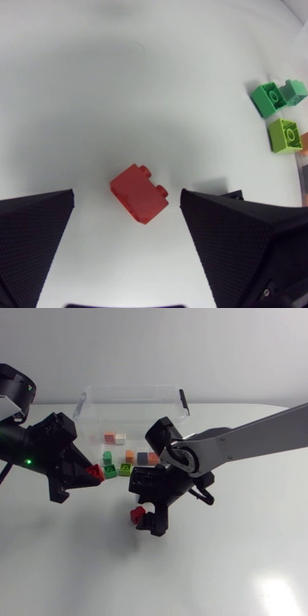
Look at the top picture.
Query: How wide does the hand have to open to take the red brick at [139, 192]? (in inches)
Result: Around 0.8 inches.
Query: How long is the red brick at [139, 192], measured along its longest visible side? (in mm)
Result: Around 31 millimetres.
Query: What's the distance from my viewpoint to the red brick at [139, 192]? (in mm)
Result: Around 107 millimetres.
